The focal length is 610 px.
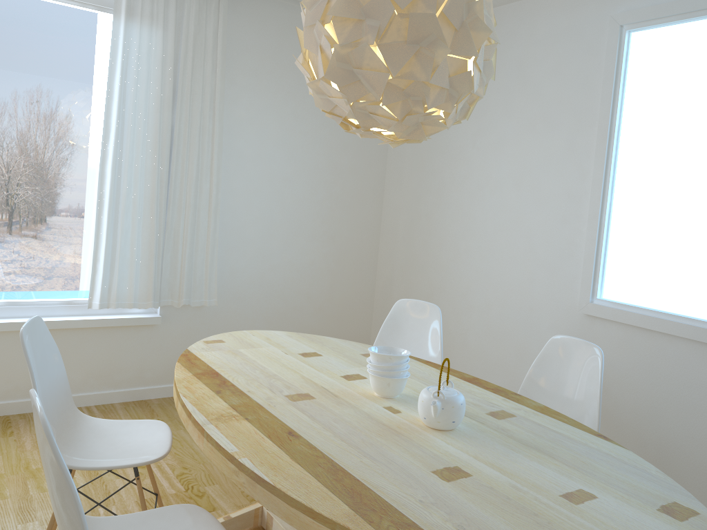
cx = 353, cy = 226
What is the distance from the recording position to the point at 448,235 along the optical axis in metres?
4.20

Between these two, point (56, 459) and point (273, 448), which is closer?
point (56, 459)

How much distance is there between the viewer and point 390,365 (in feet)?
6.83

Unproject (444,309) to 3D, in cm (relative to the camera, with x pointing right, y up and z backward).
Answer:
(62, -57, -420)

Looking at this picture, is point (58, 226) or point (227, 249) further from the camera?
point (227, 249)

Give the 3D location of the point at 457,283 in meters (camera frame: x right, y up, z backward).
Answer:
(0.70, -0.38, -4.11)

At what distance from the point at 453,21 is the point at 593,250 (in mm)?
1957

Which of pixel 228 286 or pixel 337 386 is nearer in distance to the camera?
pixel 337 386

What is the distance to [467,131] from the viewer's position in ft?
13.4

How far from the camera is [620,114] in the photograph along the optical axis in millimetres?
3188

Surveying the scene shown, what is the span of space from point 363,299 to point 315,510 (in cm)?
349

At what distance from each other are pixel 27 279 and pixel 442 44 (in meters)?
2.97

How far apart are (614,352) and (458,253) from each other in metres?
1.26

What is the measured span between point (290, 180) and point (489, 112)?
145cm

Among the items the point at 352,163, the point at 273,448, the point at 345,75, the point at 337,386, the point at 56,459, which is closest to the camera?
the point at 56,459

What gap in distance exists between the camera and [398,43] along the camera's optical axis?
166 centimetres

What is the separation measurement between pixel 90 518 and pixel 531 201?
2.81 m

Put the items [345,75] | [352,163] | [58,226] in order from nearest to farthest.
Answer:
1. [345,75]
2. [58,226]
3. [352,163]

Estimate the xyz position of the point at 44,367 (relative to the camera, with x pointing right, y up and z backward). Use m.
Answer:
(-1.08, -0.50, -2.14)

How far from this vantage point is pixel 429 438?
1786 millimetres

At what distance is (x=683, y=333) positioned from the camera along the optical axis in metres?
2.81

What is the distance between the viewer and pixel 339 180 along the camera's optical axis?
15.0ft

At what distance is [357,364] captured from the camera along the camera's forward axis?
2513 mm
